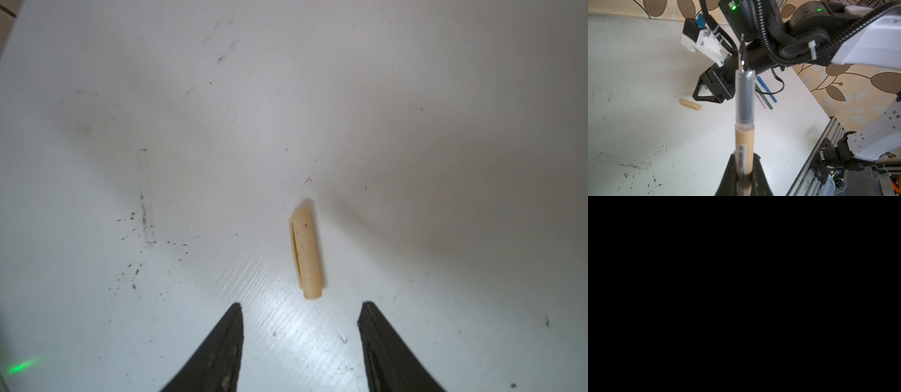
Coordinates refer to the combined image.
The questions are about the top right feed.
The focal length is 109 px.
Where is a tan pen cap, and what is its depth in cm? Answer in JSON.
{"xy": [690, 104], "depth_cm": 31.1}
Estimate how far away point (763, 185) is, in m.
0.06
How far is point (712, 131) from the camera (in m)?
0.31
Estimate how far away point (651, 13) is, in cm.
41.5
